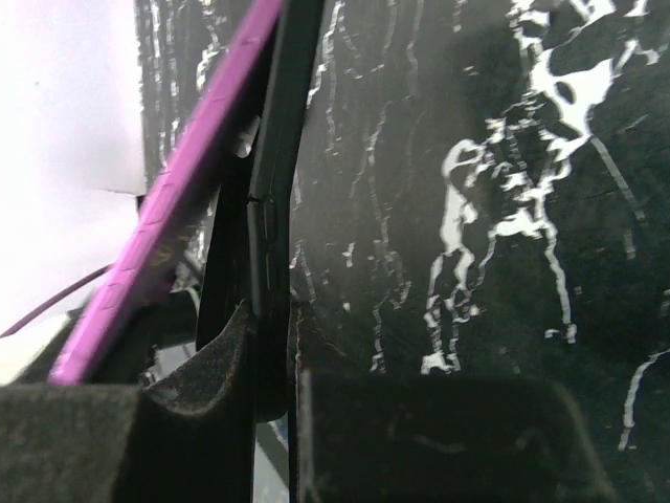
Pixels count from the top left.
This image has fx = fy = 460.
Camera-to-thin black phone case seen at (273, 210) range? 12.0 centimeters
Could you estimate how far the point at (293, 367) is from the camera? 9.0 centimeters
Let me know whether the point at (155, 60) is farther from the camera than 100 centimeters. nope
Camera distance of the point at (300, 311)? 12.8 centimeters
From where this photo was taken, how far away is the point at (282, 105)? 11.7 centimeters
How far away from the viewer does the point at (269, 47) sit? 12.7 centimeters
